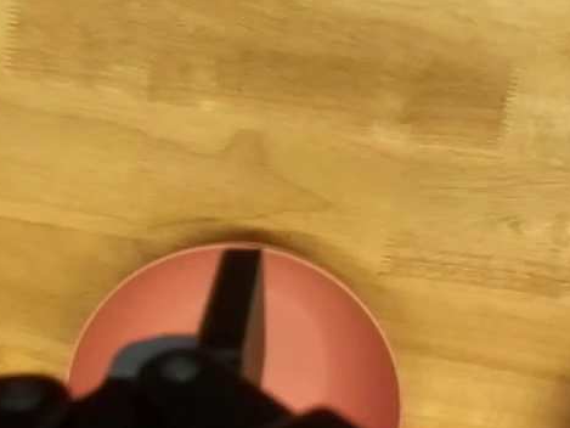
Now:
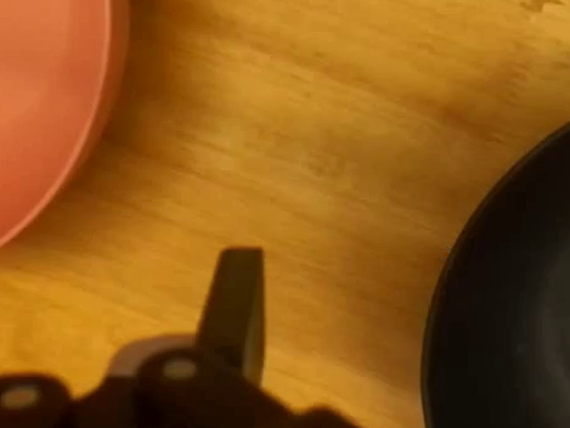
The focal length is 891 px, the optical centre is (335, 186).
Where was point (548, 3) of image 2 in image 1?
out of view
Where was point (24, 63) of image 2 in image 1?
[300, 389]
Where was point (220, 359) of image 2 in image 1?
on the gripper
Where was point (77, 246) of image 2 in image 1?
out of view
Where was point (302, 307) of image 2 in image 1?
out of view
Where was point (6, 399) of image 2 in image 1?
on the gripper
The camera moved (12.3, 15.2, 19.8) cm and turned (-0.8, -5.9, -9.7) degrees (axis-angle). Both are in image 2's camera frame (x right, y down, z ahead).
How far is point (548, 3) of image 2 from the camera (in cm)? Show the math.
In image 1: out of view, so can't triangulate
Estimated depth ≈ 29.0 cm
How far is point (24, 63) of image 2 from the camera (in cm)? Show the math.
In image 1: (300, 389)
Lens distortion: small
With the camera's turn undone = (300, 389) rotated by (0.8, 5.9, 9.7) degrees = (359, 375)
Shift in x = 359 − 24 = 335 px
Pixels from centre = 359 − 335 = 24 px
Depth = (focal length × move right − pixels from centre × move ahead) / shift = (891 × 12.3 − 24 × 19.8) / 335 = (10959.3 − 475.2) / 335 = 10484.1 / 335 = 31.3 cm
